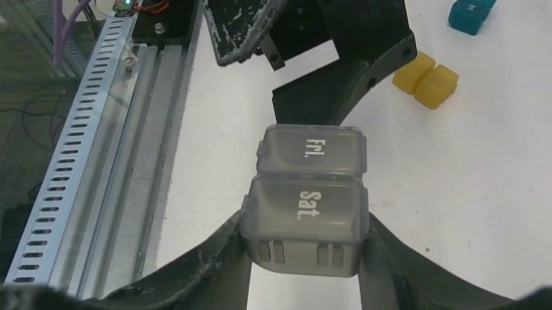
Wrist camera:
The Euclidean distance from the gripper fingertips to the small gray two-cell plastic box near (305, 216) is 2.6 cm.
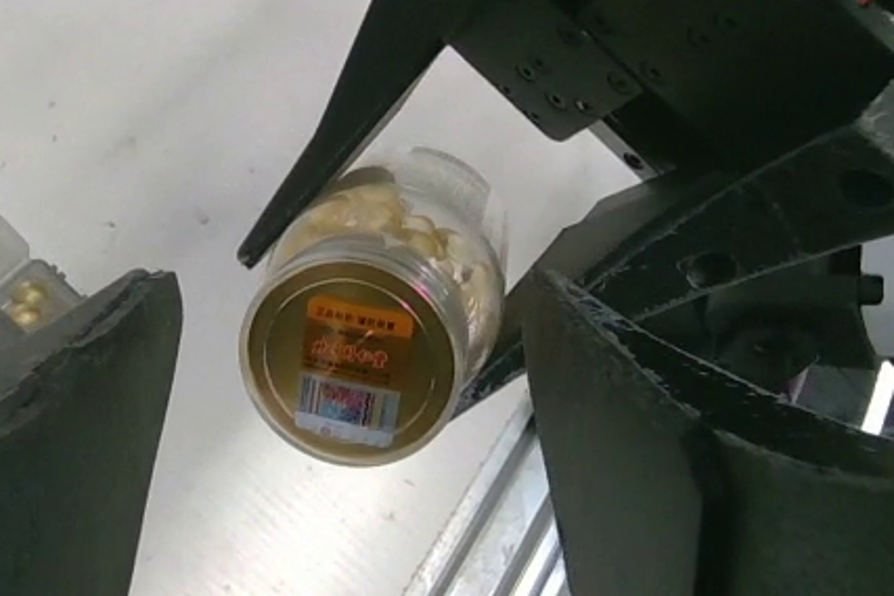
The Euclidean distance from the gripper fingertips to the lid near (352, 371) is 1.6 cm.
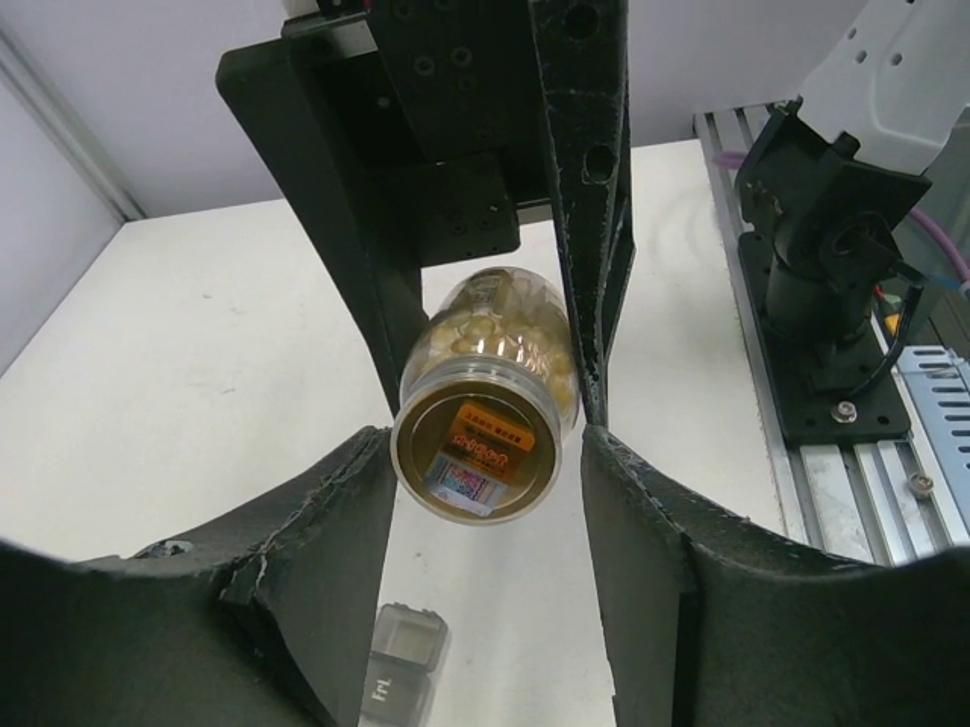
The Euclidean distance from the gripper fingertips to the bottle is 2.4 cm.
